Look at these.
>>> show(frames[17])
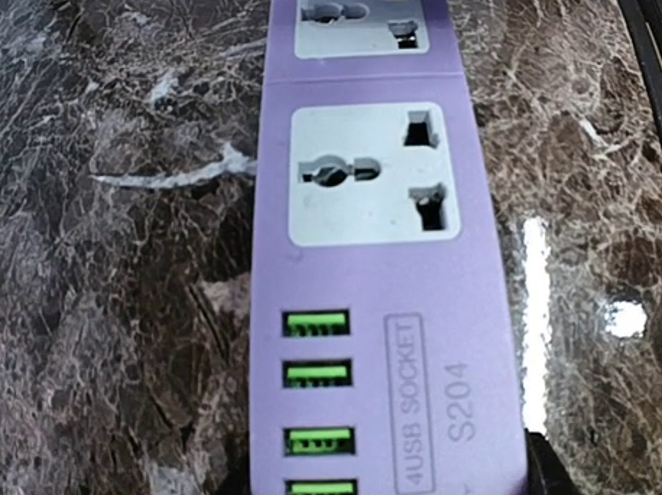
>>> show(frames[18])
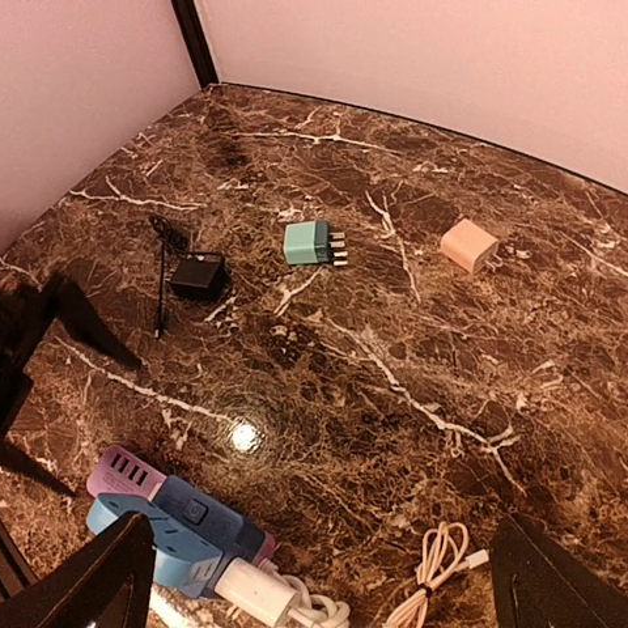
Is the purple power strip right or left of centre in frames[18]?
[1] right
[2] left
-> [2] left
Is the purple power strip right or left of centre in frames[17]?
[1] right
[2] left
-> [1] right
